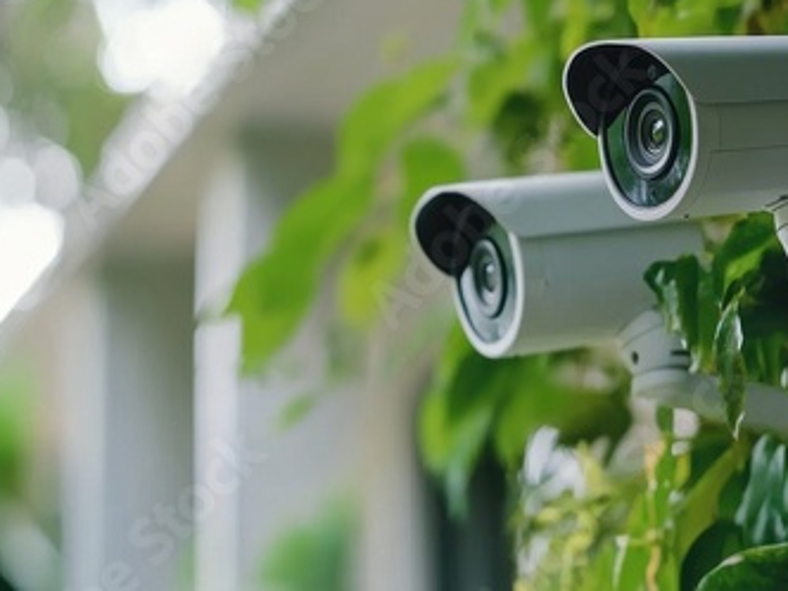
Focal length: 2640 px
Along its longest axis, the camera lens glass @ (x=651, y=141) measures 6 cm.
